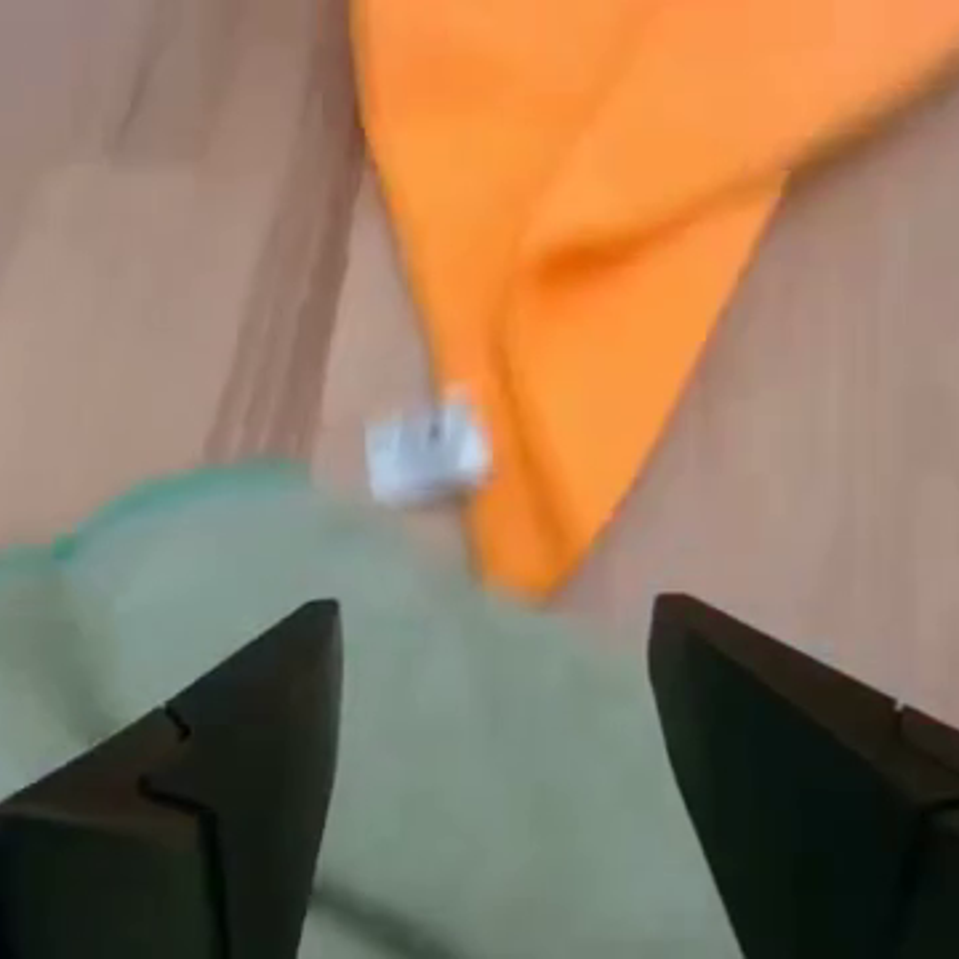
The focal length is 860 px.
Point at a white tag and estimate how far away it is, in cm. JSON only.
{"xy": [427, 448], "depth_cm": 21.1}
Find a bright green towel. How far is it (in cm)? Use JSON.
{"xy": [510, 840], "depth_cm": 17.4}
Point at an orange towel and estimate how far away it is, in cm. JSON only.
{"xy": [595, 129], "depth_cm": 24.7}
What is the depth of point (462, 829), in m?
0.175
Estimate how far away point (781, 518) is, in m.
0.205
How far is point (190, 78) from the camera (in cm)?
26.4
